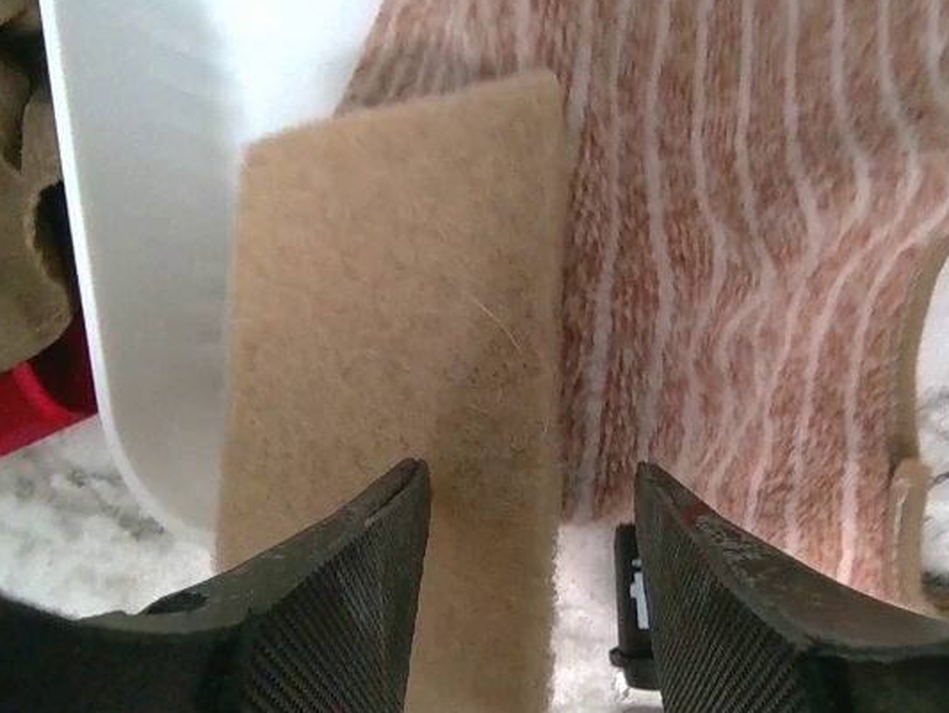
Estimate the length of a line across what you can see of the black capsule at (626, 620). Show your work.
Physical size: about 4.3 cm
Edges: (614, 532), (636, 687)
Apparent size = sqrt((636 - 614)^2 + (687 - 532)^2) = 157 px
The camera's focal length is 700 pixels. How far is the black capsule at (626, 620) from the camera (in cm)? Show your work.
Depth = focal length * physical size / apparent size = 700 * 4.3 / 157 = 19.2 cm
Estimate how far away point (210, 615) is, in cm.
7.0
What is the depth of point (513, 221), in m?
0.154
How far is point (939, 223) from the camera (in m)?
0.182
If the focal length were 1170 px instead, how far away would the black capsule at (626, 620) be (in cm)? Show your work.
Depth = focal length * physical size / apparent size = 1170 * 4.3 / 157 = 32.0 cm
